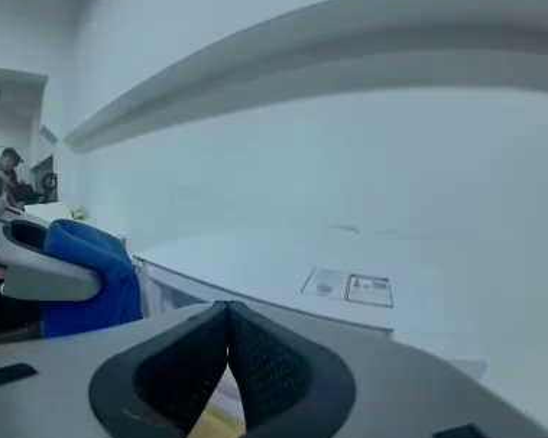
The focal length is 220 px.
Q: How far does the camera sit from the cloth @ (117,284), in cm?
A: 15.0 cm.
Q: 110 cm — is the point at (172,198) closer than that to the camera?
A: Yes.
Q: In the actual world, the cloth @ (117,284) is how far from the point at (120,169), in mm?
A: 1259 mm.
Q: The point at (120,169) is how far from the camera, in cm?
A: 107.5 cm.
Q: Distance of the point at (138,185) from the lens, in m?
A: 0.995 m.
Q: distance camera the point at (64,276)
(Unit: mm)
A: 113 mm.
